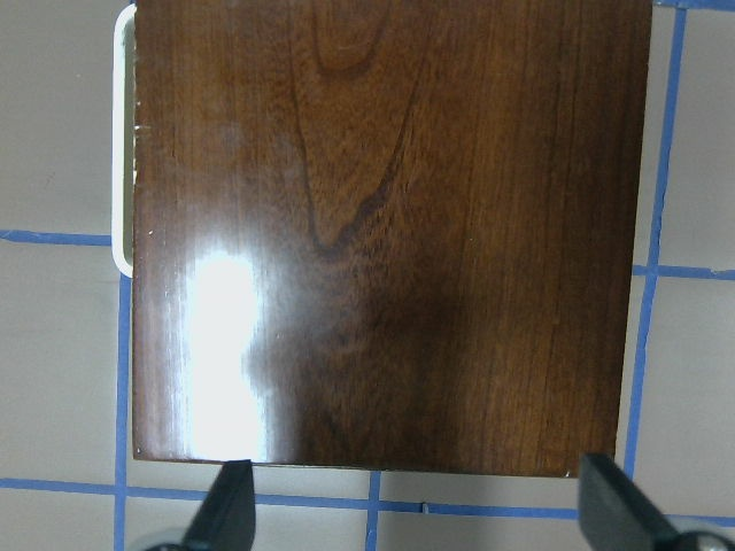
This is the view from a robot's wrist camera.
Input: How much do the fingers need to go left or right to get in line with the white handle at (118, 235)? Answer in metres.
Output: Maybe 0.170 metres left.
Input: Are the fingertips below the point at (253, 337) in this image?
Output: Yes.
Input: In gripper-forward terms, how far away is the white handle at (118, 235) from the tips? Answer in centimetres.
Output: The white handle at (118, 235): 17.8 centimetres.
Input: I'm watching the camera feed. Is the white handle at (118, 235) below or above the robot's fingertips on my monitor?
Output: In the photo, the white handle at (118, 235) is above the robot's fingertips.
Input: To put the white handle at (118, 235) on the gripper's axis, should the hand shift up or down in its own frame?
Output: Move the gripper up.
